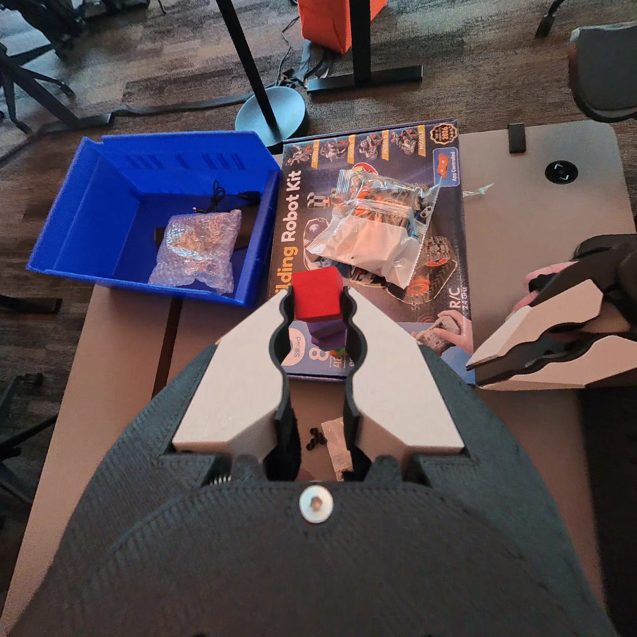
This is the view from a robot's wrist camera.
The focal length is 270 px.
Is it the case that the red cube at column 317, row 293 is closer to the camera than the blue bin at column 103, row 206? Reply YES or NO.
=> YES
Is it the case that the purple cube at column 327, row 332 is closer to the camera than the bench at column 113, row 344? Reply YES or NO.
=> YES
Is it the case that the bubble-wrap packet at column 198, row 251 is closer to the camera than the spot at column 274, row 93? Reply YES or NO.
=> YES
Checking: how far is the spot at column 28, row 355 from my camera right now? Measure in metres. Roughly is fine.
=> 1.39m
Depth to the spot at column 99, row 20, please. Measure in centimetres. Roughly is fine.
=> 198cm
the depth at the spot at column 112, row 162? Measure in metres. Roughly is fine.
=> 0.42m
